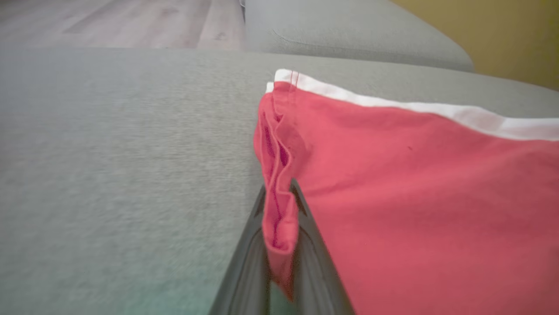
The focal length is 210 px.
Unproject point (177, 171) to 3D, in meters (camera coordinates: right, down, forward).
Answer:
(-0.057, 0.002, 0.120)

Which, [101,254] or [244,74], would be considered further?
[244,74]

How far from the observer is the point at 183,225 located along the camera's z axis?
0.101 meters

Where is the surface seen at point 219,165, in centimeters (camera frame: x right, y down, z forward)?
(-3.5, -0.1, 12.5)

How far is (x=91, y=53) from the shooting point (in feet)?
0.693

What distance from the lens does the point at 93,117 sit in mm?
142

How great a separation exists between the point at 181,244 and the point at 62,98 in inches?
6.28

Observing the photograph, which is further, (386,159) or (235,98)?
(235,98)

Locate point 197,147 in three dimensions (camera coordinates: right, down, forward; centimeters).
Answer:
(-5.1, -1.2, 13.3)

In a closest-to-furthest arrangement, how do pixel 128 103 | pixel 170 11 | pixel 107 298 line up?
pixel 107 298 < pixel 128 103 < pixel 170 11

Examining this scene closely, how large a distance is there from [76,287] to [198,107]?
0.123 meters

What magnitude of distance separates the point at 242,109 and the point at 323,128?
0.064 metres

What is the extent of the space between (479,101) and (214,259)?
1.124ft

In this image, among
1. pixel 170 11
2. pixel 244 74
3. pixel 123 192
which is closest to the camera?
pixel 123 192

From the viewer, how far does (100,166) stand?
0.381ft

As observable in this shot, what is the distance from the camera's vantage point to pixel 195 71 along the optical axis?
20.0 centimetres

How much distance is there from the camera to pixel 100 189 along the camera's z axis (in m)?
0.107

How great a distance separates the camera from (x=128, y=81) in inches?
6.97

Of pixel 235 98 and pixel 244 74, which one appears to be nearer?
pixel 235 98

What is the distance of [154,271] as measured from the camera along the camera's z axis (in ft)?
0.286

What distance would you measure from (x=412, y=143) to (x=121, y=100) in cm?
21.3

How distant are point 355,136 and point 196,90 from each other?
0.131 metres

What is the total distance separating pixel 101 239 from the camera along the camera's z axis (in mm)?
92
